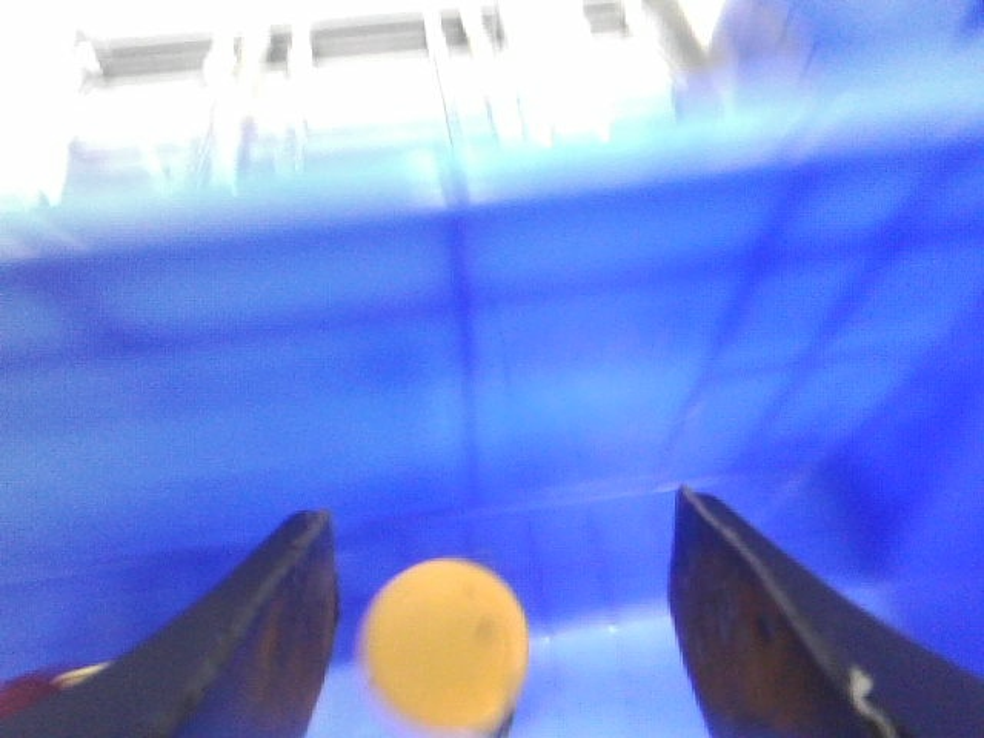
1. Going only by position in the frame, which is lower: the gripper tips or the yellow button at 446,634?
The yellow button at 446,634 is lower in the frame.
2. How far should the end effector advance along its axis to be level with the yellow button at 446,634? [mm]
50 mm along the approach axis.
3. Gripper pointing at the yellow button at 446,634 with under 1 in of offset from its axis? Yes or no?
no
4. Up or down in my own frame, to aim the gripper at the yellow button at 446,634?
Move down.
